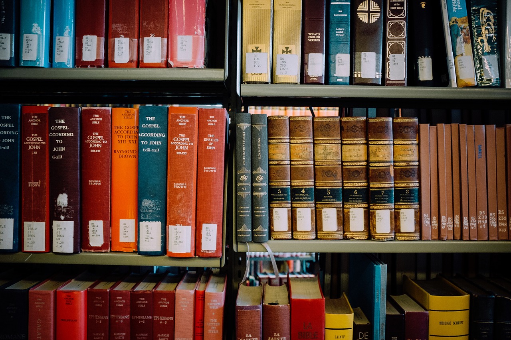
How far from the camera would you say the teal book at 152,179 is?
56.7 cm.

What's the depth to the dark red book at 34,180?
57.1 cm, roughly.

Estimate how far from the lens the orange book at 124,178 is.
About 57.6 cm from the camera.

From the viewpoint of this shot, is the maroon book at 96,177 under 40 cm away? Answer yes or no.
No

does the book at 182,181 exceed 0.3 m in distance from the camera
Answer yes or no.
Yes

